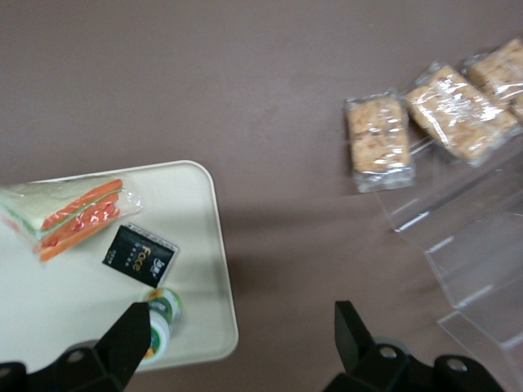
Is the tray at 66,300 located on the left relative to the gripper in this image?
Yes.

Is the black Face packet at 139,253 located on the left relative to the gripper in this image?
Yes.

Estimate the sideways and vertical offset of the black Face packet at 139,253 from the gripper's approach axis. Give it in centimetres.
Left by 14.2 cm, down by 4.3 cm.

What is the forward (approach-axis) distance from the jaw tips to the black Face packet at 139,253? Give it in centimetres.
21.6 cm.

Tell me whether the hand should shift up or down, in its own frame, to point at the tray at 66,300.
Down.

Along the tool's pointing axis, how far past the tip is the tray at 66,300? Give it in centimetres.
23.9 cm.

